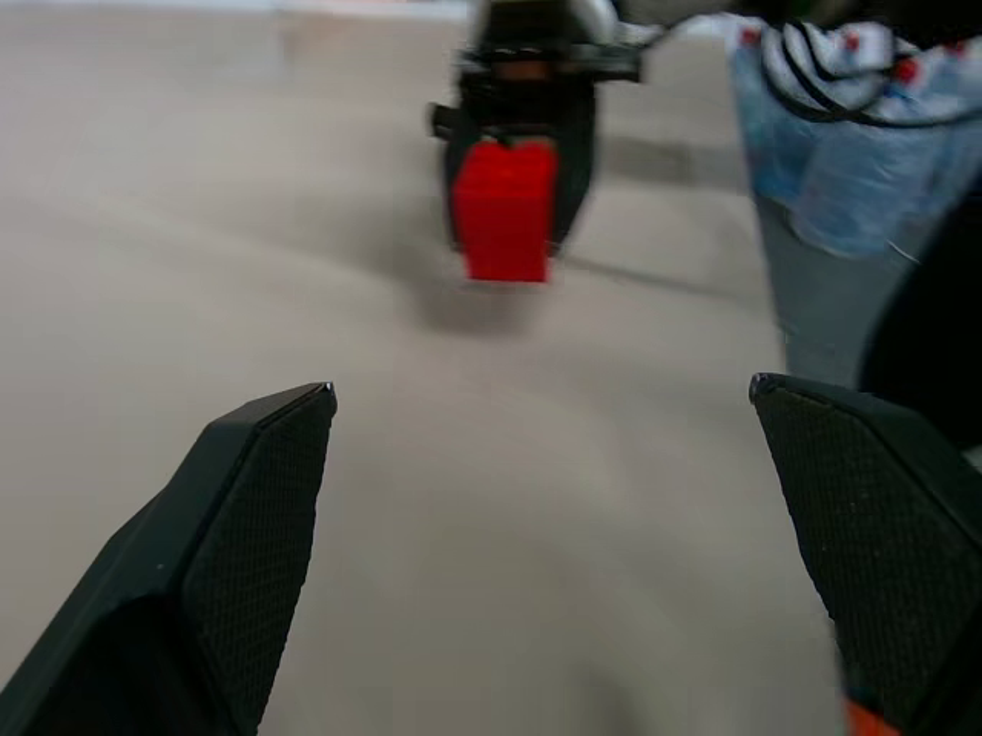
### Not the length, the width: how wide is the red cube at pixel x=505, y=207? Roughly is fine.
About 0.03 m

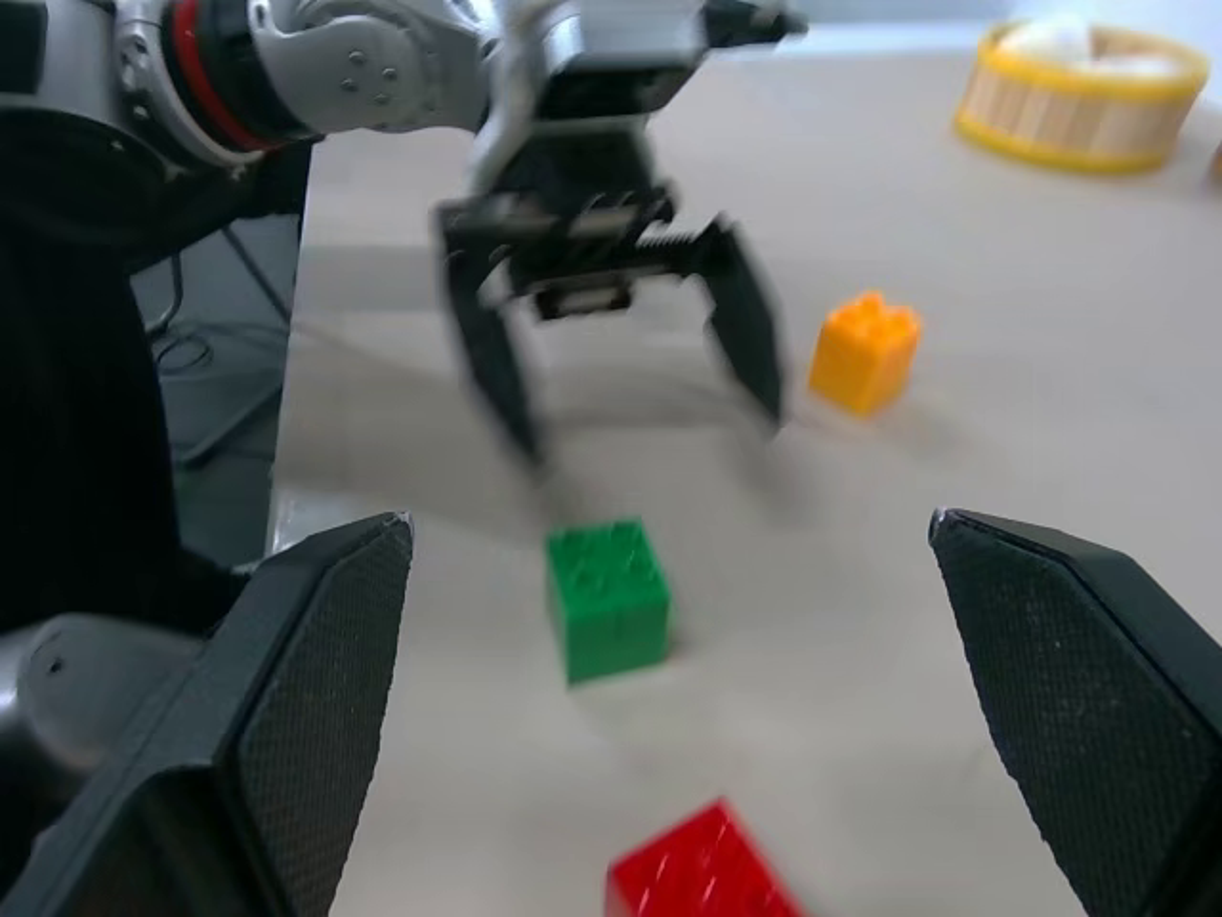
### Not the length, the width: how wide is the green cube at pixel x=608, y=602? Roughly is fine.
About 0.03 m

